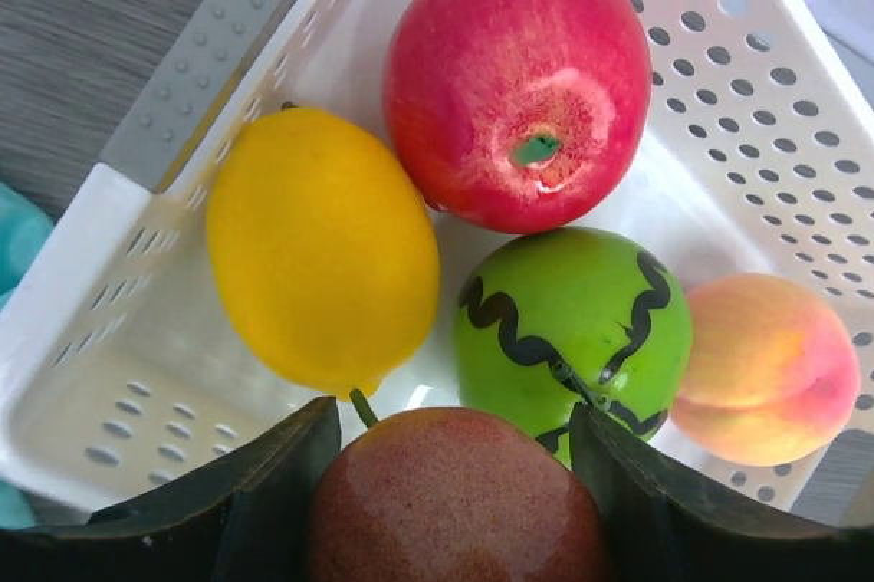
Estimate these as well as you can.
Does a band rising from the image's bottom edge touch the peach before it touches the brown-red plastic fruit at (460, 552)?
no
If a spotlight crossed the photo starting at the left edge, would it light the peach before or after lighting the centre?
after
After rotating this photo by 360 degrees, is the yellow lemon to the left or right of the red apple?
left
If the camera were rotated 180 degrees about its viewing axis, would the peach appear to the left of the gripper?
yes
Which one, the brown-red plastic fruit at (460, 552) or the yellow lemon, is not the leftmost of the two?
the brown-red plastic fruit
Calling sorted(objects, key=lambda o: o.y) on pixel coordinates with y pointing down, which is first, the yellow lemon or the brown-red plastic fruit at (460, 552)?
the yellow lemon
